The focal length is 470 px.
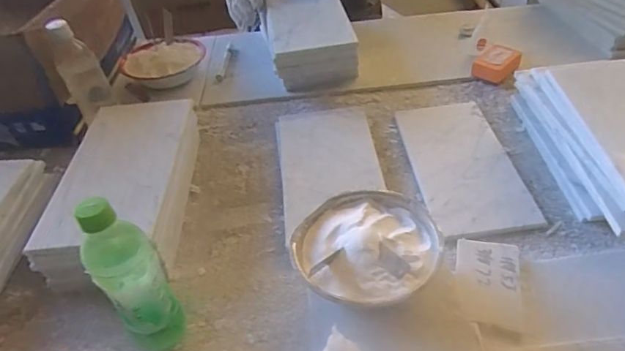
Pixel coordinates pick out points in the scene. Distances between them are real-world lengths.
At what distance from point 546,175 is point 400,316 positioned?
0.39 m

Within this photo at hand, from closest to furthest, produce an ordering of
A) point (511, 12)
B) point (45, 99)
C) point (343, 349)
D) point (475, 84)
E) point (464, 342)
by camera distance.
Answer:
point (343, 349), point (464, 342), point (45, 99), point (475, 84), point (511, 12)

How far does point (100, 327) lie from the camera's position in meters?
0.58

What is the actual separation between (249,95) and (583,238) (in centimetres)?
63.4

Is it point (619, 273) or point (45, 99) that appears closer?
point (619, 273)

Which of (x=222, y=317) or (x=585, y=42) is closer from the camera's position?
(x=222, y=317)

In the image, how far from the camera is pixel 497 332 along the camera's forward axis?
1.616 ft

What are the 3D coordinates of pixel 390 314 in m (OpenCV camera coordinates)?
(0.075, 0.133, 0.439)

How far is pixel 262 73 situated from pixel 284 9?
137mm

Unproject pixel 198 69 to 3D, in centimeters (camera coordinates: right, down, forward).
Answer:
(-22.8, -21.3, 97.2)

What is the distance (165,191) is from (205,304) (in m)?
0.15

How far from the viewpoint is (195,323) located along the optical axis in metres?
0.57

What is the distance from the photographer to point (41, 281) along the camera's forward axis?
2.087 feet

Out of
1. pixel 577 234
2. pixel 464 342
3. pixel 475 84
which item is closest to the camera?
pixel 464 342

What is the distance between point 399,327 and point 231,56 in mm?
742

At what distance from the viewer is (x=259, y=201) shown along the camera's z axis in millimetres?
714

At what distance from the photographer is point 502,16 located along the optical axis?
1063 millimetres

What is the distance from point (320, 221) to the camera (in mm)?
503

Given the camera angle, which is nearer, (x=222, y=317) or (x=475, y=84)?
(x=222, y=317)

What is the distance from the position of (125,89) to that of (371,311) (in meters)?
0.76

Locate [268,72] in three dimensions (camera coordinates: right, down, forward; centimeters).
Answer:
(-8.6, -20.5, 95.5)

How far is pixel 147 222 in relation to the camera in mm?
572

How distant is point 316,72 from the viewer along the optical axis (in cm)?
85.5
